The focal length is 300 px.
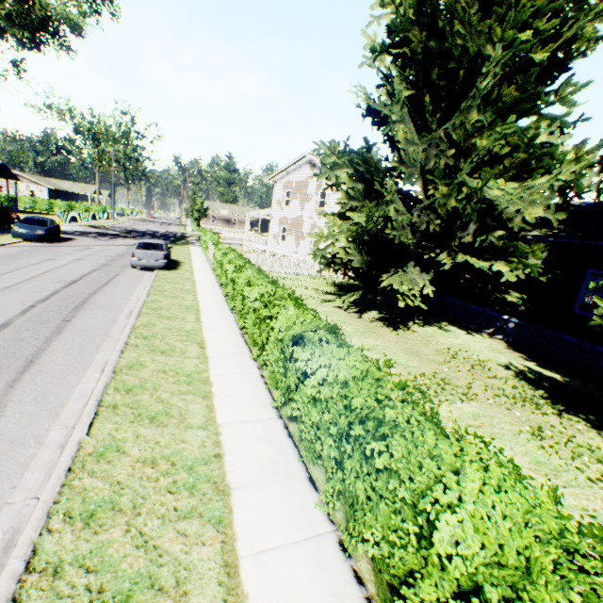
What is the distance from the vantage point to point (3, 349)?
22.3 ft

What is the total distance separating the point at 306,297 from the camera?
52.9ft

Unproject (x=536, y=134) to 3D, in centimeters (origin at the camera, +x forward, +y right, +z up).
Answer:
(874, 682, 485)

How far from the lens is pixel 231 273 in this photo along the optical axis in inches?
468

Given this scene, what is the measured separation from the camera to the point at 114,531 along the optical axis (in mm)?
3260

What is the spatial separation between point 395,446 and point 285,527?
1.87m

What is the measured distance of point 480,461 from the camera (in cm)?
299

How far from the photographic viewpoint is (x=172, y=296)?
1247 cm

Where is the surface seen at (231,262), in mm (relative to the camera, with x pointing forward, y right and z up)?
(12484, -2907, 1619)

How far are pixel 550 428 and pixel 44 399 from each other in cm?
1019

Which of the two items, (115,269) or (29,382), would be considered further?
(115,269)

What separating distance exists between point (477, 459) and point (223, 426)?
3.85m

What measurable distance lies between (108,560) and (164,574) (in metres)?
0.59

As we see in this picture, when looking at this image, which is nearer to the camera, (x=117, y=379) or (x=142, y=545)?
(x=142, y=545)

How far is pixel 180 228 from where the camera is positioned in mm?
61875

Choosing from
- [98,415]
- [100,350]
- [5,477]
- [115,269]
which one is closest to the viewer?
[5,477]

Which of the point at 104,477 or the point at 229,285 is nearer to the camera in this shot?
the point at 104,477

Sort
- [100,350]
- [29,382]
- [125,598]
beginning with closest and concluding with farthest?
[125,598] → [29,382] → [100,350]

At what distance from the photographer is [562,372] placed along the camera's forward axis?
10.4 m

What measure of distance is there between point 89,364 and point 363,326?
9243mm

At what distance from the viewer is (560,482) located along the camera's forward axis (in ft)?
16.7

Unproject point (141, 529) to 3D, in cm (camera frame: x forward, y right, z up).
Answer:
(333, -176, -251)

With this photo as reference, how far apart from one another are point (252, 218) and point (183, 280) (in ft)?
203
